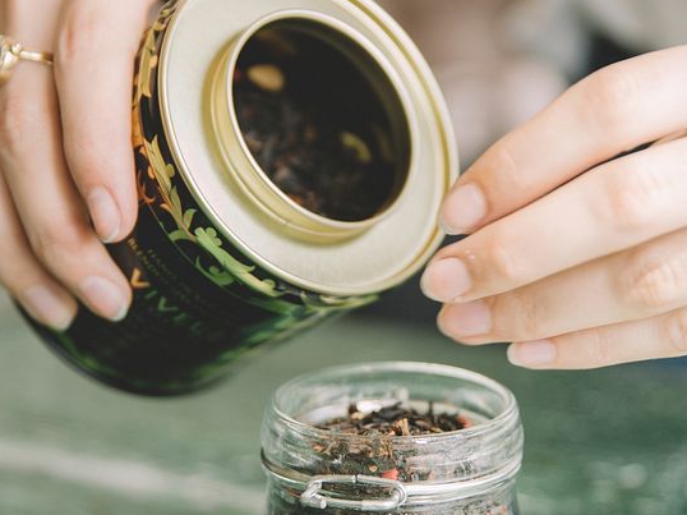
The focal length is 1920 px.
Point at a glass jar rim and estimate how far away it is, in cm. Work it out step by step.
Location: (413, 450)
Opposite edges: (264, 417), (520, 432)
Apparent span = √((520 - 264)² + (432 - 417)²) = 256 px
Physical span ≈ 7.0 cm
Distance from the camera = focal length · physical span / apparent span = 1920 · 7.0 / 256 = 52.5 cm
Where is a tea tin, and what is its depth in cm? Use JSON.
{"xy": [225, 198], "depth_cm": 51.3}
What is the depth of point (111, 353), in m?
0.57
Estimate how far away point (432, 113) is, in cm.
54.2
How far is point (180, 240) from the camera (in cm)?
51.6
